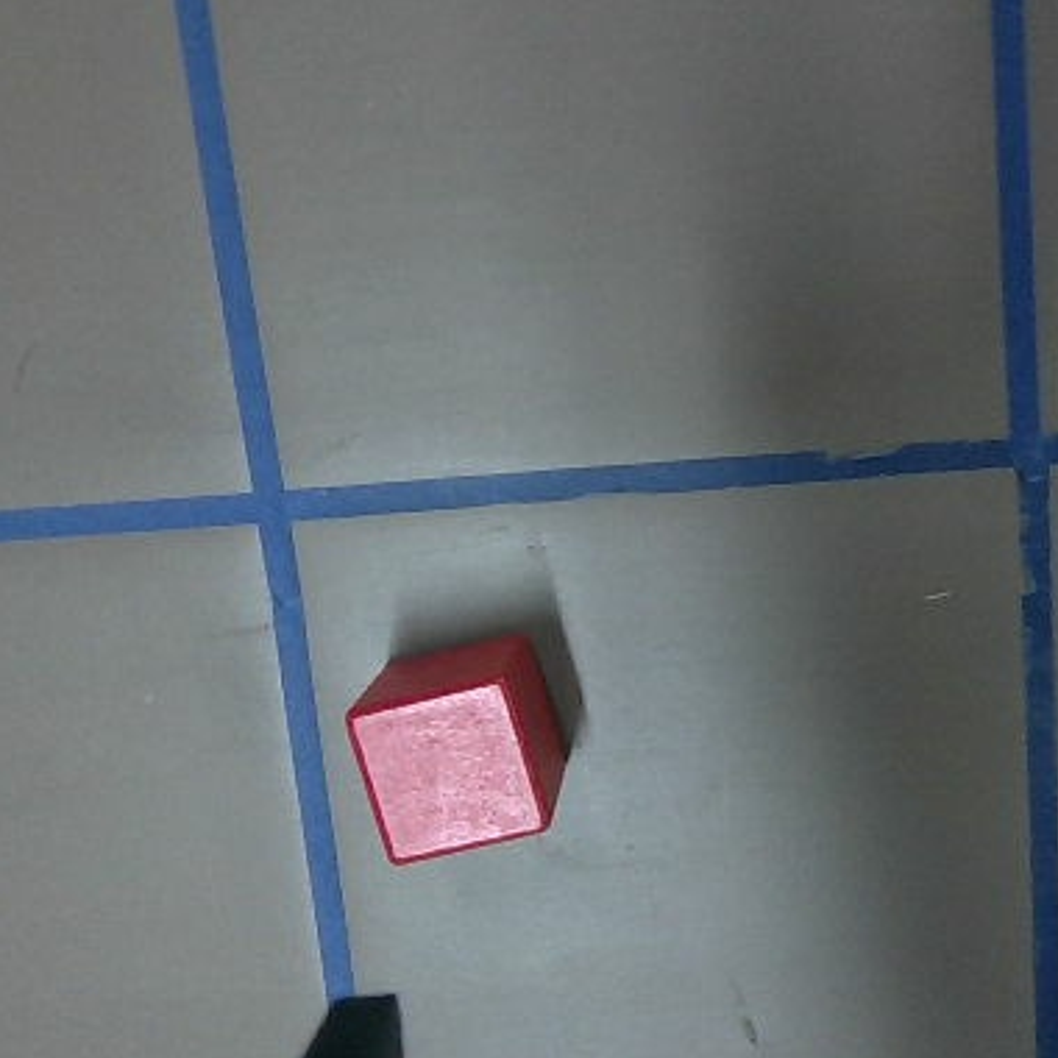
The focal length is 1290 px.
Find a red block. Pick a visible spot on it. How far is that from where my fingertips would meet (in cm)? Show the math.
Where the fingertips would meet: pixel (786, 1015), depth ~ 16.0 cm
Red block: pixel (460, 744), depth ~ 36.4 cm
Ahead = object depth - fingertip depth = 36.4 - 16.0 = 20.4 cm
Right of the fingertips ~ -7.7 cm
Down from the fingertips ~ -0.2 cm
Straight-line distance = sqrt(ahead**2 + right**2 + down**2) = sqrt(20.4**2 + (-7.7)**2 + (-0.2)**2) = 21.8 cm
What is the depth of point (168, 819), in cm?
41.5
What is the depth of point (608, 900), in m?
0.42
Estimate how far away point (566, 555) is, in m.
0.40
